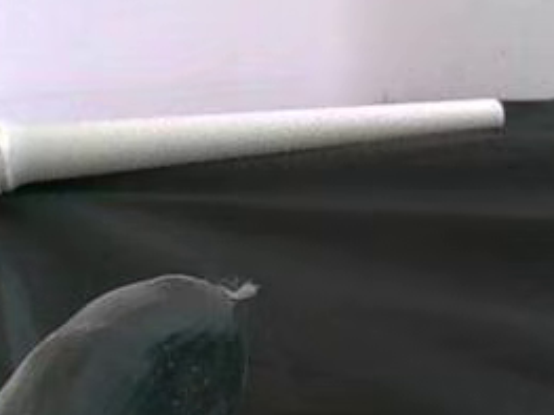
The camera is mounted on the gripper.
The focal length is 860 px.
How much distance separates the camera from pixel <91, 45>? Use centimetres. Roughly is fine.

The camera sees pixel <91, 45> at a depth of 69 centimetres.

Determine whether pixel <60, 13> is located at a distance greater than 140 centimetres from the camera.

No.

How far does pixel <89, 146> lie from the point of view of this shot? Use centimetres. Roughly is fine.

The estimated depth of pixel <89, 146> from the camera is 59 centimetres.

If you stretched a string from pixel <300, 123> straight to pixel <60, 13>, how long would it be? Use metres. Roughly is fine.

Pixel <300, 123> and pixel <60, 13> sit about 0.20 metres from each other.

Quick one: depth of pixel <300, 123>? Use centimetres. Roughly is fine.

Pixel <300, 123> appears at a camera distance of 63 centimetres.

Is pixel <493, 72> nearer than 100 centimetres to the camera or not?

Yes.

